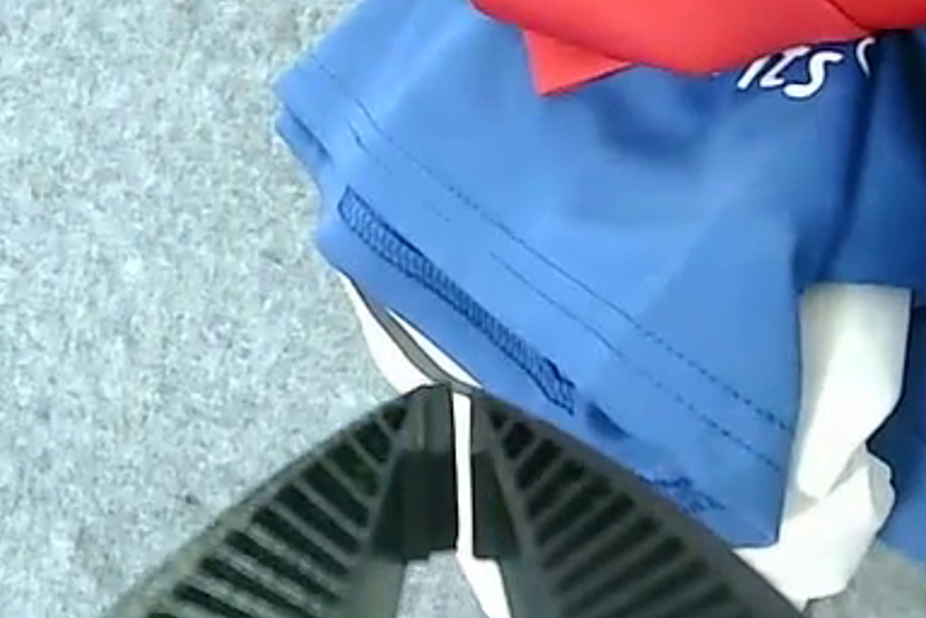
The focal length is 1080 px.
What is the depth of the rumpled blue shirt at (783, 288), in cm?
22.0
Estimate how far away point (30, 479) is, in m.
0.374
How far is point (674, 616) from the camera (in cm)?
9.2
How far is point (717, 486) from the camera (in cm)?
19.7
